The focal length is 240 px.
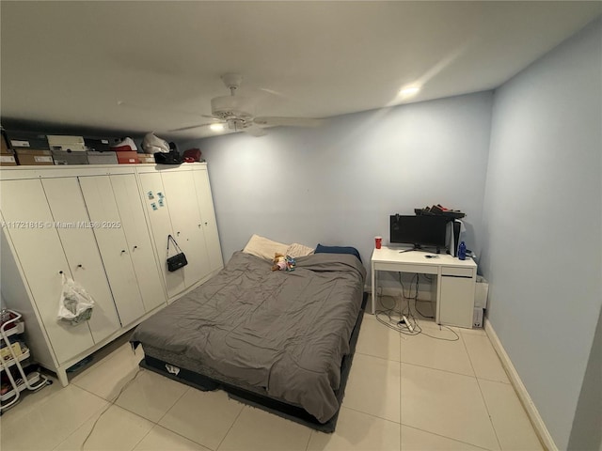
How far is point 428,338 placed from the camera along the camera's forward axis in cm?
238

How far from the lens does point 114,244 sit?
259 centimetres

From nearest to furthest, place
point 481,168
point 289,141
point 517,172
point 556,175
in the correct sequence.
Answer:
point 556,175 < point 517,172 < point 481,168 < point 289,141

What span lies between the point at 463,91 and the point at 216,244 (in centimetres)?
383

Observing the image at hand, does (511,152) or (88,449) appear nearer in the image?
(88,449)

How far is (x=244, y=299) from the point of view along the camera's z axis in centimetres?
253

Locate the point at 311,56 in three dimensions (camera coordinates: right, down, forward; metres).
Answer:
(0.06, -0.96, 1.35)

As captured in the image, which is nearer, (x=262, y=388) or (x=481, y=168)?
(x=262, y=388)

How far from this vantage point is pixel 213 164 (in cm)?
381

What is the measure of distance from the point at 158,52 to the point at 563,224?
235 cm

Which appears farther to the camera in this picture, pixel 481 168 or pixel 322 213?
pixel 322 213

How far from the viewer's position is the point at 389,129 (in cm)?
275

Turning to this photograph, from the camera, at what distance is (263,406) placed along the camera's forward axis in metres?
1.79

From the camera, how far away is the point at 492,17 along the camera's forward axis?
110cm

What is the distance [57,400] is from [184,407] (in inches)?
46.1

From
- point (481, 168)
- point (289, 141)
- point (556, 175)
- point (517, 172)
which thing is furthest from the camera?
point (289, 141)

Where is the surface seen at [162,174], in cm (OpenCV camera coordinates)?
(-180, -67, 311)

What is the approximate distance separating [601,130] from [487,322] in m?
1.95

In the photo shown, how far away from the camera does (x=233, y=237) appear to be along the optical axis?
13.3ft

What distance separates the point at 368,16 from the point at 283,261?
8.46 feet

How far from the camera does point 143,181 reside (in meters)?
2.88

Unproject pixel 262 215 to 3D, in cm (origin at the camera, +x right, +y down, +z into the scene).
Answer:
(-59, -15, 370)

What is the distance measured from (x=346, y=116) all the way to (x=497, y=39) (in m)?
1.70
